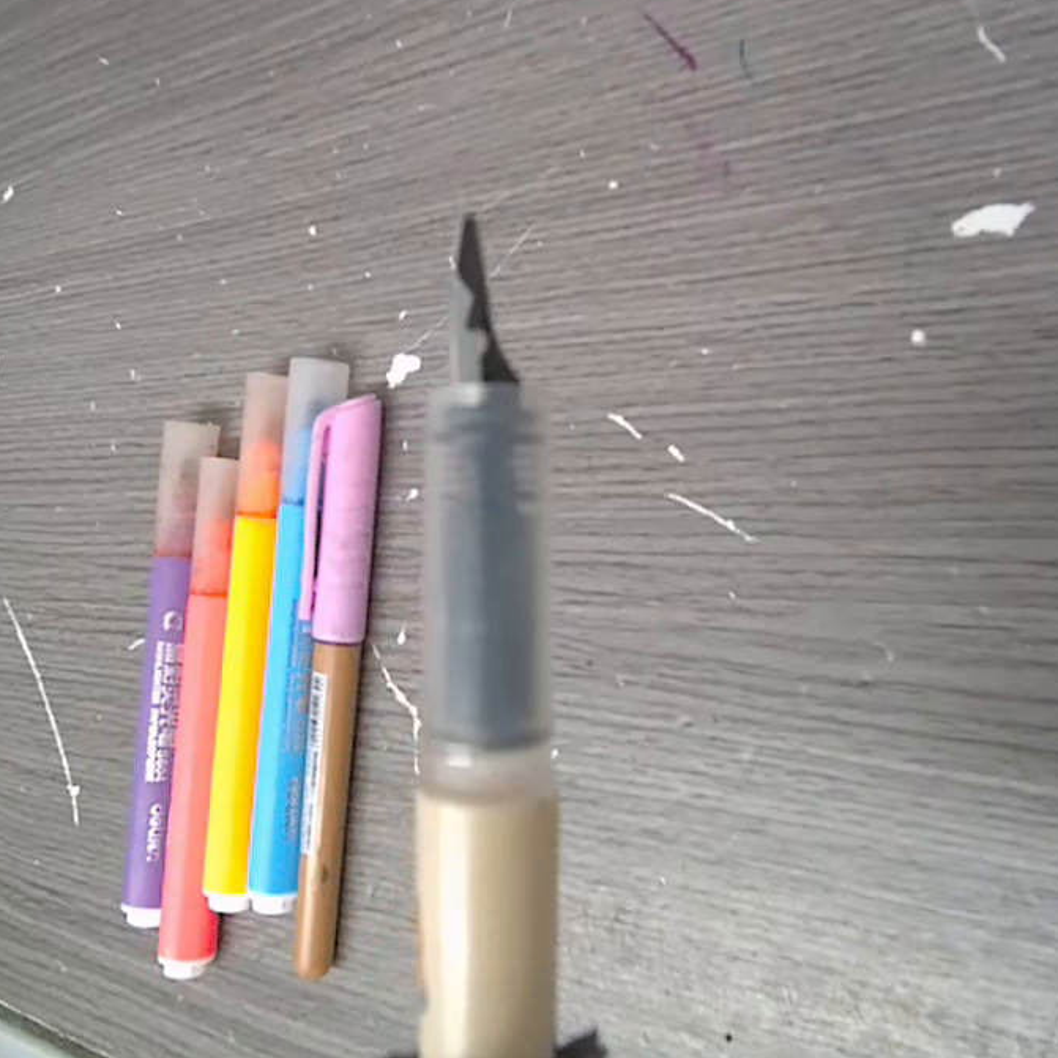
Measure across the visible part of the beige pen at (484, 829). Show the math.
Physical span ≈ 1.1 cm
Edge pixels: (418, 829), (557, 829)
Span in the image = 557 − 418 = 139 px
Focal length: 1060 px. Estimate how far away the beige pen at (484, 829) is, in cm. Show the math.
Depth = focal length × physical span ÷ span in the image = 1060 × 1.1 ÷ 139 = 8.4 cm
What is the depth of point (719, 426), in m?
0.22
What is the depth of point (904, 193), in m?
0.20
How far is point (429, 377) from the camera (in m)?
0.26
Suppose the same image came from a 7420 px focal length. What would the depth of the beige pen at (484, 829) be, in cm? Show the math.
Depth = focal length × physical span ÷ span in the image = 7420 × 1.1 ÷ 139 = 58.7 cm
